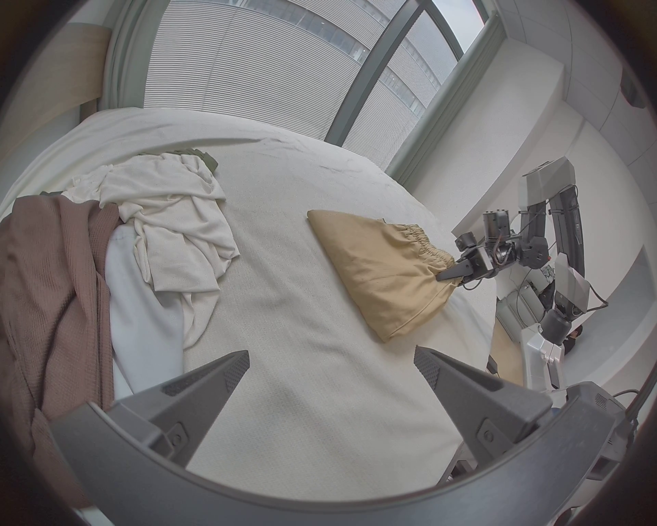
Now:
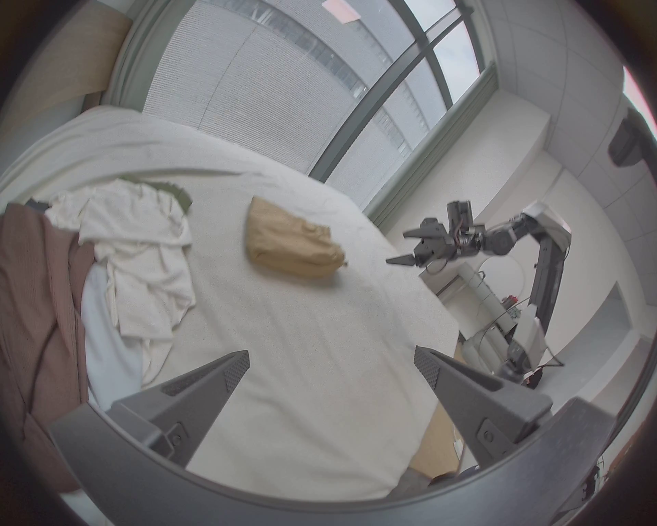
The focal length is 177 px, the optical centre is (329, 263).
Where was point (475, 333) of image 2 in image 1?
[508, 293]
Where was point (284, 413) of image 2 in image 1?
[352, 364]
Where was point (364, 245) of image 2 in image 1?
[395, 200]
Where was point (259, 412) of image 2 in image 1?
[325, 365]
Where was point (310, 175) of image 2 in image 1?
[325, 140]
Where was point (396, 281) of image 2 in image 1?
[432, 234]
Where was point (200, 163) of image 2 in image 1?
[217, 134]
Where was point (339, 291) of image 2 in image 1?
hidden
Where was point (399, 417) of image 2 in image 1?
hidden
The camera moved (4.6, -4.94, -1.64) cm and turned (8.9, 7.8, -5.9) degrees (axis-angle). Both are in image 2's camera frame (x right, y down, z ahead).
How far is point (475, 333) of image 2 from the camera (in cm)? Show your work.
Same point in image 1: (508, 293)
Lens distortion: too large to triangulate
Depth by eye ≈ 190.3 cm
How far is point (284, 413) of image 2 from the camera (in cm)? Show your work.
Same point in image 1: (352, 364)
Lens distortion: too large to triangulate
Depth by eye ≈ 17.7 cm
